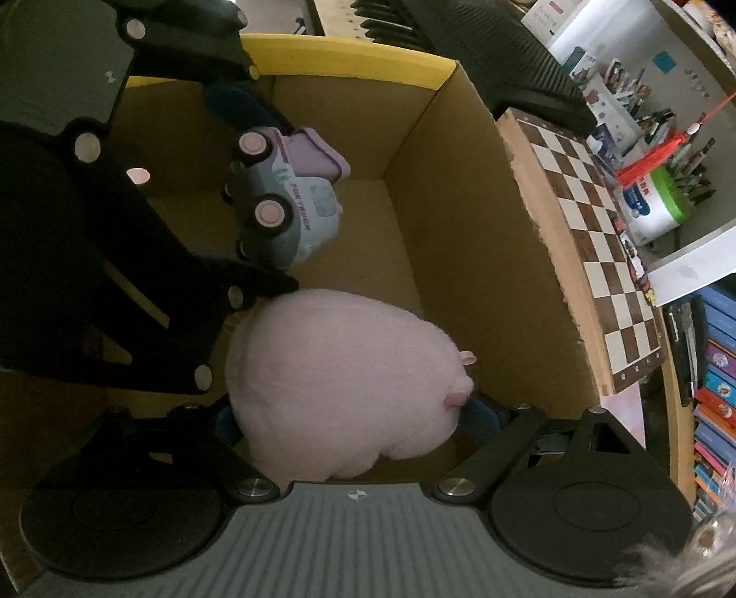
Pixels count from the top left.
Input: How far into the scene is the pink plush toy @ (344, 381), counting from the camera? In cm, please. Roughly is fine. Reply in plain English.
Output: Depth: 10 cm.
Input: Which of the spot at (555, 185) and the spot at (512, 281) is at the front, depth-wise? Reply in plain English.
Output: The spot at (512, 281) is closer to the camera.
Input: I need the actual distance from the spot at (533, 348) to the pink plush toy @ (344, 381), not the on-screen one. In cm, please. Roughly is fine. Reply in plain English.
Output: Approximately 8 cm.
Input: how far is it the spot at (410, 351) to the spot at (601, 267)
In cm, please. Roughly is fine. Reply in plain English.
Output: I get 24 cm.
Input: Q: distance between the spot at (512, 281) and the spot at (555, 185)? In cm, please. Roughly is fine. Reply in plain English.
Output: 18 cm
